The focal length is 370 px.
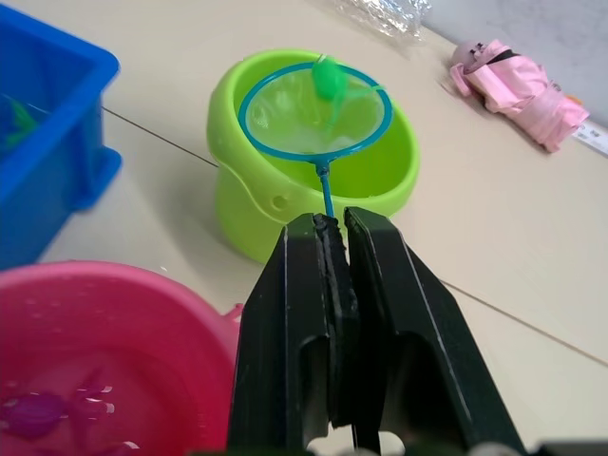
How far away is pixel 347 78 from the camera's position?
7.24 inches

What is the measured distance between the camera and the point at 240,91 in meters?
0.202

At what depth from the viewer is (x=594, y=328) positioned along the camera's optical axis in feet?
1.066

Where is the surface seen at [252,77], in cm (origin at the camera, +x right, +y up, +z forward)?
(-3.0, 8.3, 20.9)

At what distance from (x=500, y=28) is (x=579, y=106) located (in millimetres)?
156

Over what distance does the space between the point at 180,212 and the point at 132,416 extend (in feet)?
0.392

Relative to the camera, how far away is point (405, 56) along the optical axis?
1.578 ft

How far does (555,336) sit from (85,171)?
1.184 feet

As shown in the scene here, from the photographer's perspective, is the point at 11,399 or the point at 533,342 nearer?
the point at 11,399

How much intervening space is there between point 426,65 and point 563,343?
362 millimetres

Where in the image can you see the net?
(315, 110)

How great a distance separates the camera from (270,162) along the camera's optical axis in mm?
183

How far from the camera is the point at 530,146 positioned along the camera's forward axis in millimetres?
472

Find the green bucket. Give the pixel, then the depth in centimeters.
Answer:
[286, 199], 18.0 centimeters

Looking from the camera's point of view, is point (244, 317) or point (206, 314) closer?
point (244, 317)

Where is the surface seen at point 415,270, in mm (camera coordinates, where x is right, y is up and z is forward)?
(20, -8, 67)

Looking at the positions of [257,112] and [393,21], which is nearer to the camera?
[257,112]

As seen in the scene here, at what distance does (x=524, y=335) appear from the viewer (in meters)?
0.294

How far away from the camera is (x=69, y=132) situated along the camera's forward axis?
0.168 m
